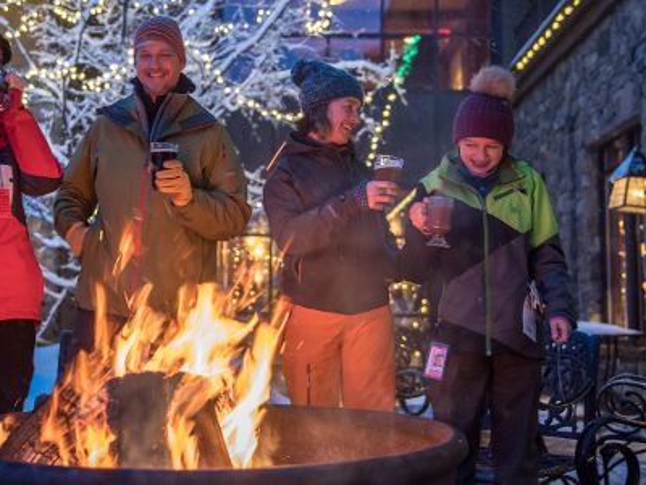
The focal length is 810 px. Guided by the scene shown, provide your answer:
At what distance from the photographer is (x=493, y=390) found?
11.4ft

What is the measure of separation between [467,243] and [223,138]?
114cm

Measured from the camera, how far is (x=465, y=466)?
3.24 metres

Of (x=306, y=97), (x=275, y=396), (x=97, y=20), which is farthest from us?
(x=97, y=20)

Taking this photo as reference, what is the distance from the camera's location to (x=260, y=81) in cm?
1063

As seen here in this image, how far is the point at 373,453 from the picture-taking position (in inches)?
102

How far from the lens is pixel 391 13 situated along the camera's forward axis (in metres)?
15.2

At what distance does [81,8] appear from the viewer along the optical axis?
32.2 feet

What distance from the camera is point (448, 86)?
15425 millimetres

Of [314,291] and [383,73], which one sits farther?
[383,73]

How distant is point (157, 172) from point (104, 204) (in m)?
0.71

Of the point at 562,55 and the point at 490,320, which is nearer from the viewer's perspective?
the point at 490,320

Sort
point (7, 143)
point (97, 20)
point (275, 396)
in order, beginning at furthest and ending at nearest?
point (97, 20) > point (275, 396) > point (7, 143)

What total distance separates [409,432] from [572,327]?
1.26m

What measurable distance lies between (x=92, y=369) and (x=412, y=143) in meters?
12.7

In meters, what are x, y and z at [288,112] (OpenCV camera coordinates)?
(-0.56, -2.08, 12.92)

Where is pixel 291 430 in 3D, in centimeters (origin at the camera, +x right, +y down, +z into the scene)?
(-11, 65, 279)

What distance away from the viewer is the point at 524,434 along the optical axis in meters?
3.36

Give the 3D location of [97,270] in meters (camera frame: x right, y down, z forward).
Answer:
(-0.88, 0.11, 3.11)

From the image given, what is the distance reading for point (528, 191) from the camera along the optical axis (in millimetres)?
3618

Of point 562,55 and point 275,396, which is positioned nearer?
point 275,396

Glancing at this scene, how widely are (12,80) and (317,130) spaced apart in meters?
1.44

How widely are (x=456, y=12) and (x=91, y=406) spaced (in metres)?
14.4
